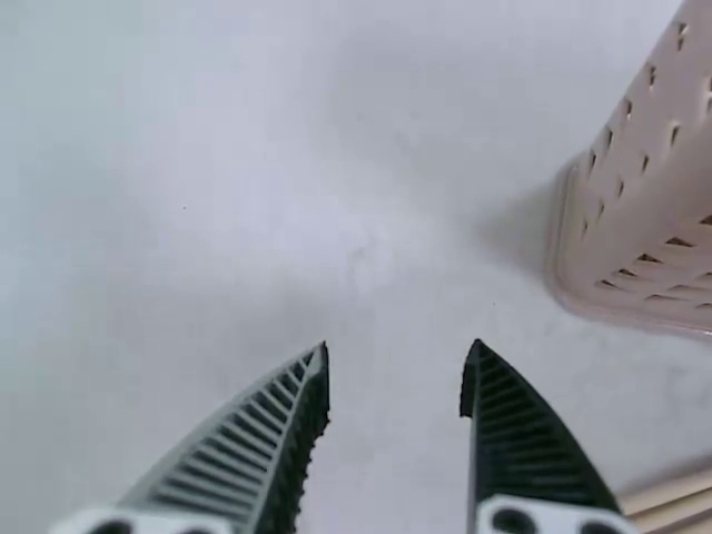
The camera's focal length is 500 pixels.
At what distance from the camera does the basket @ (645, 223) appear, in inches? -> It's about 5.1 in away.
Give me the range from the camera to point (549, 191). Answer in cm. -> I'd estimate 20.4 cm.
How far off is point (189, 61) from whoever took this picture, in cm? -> Approximately 24.2 cm.
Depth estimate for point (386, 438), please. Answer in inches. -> 7.4 in from the camera.
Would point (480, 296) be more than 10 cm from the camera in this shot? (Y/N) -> Y.
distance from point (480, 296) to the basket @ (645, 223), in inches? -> Roughly 3.0 in.
